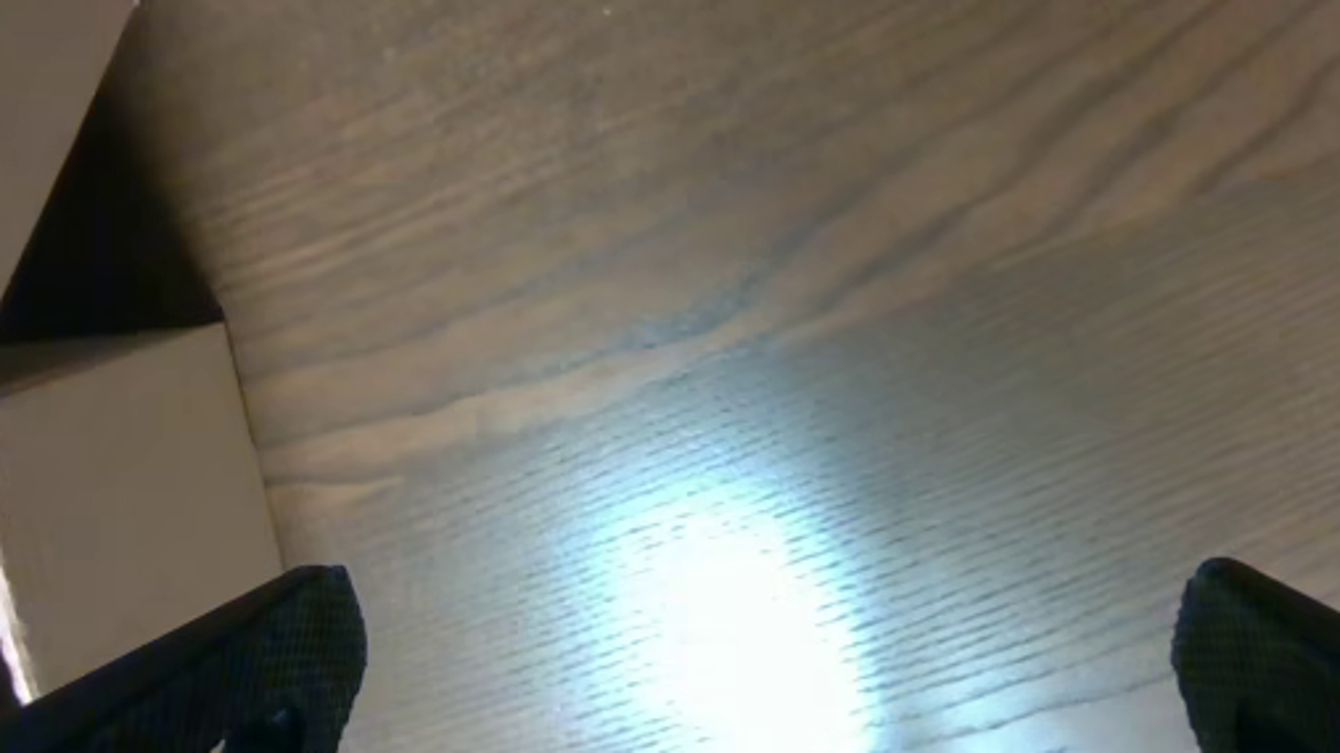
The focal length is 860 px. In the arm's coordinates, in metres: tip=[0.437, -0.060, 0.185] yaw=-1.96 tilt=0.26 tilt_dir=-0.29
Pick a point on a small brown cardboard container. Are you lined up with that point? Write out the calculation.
Small brown cardboard container: pixel (93, 437)
Spot straight below the gripper: (782, 319)
Gap right in the picture ≈ -0.190 m
Gap up in the picture ≈ -0.024 m
Picture right, in the arm's axes = (cos(yaw), sin(yaw)) = (cos(-1.96), sin(-1.96)) = (-0.379, -0.925)
Picture up, in the arm's axes = (-sin(yaw), cos(yaw)) = (0.925, -0.379)
Move = gap right · picture right + gap up · picture up = -0.190 · (-0.379, -0.925) + (-0.024) · (0.925, -0.379) = (0.050, 0.185) m
Goal = tip + move = (0.437, -0.060) + (0.050, 0.185) = (0.487, 0.125) m
Distance to move = √(0.050² + 0.185²) = 0.192 m
Lined up (within 0.02 m)? 0.192 ≥ 0.02, so no
